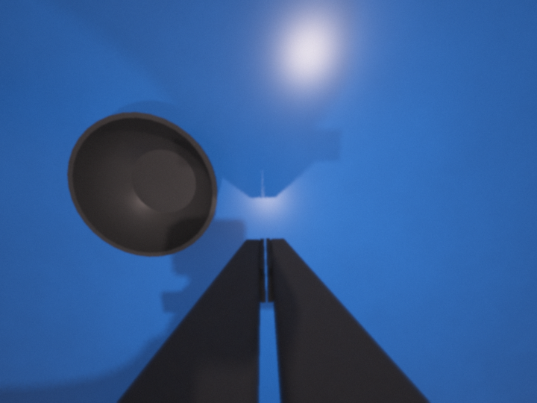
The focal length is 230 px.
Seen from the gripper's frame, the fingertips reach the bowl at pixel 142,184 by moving 89 millimetres left, 21 millimetres up and 68 millimetres forward.
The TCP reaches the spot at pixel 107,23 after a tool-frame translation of 99 millimetres left, 124 millimetres up and 72 millimetres forward.
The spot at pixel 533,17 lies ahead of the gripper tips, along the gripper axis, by 69 millimetres.
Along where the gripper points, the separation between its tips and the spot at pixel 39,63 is 72 millimetres.
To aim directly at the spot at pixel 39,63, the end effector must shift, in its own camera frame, up.
